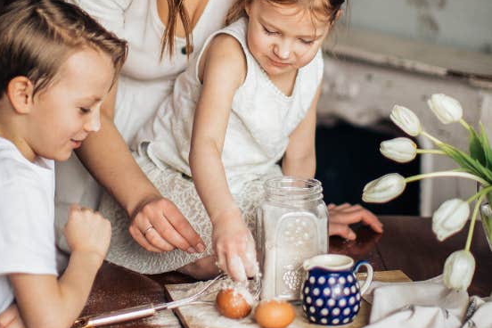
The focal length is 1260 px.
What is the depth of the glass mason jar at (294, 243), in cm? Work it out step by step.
Endpoints: (292, 177), (292, 300)
Actual size ≈ 17.3 cm
Size in the image = 300 - 177 = 123 px
Distance from the camera = focal length * actual size / size in the image = 1260 * 17.3 / 123 = 177.2 cm
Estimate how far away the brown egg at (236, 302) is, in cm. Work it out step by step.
Endpoints: (215, 304), (251, 304)
Actual size ≈ 4.7 cm
Size in the image = 251 - 215 = 36 px
Distance from the camera = focal length * actual size / size in the image = 1260 * 4.7 / 36 = 164.5 cm
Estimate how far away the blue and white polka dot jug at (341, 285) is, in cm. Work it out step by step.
Endpoints: (301, 286), (370, 286)
Actual size ≈ 9.1 cm
Size in the image = 370 - 301 = 69 px
Distance from the camera = focal length * actual size / size in the image = 1260 * 9.1 / 69 = 166.2 cm
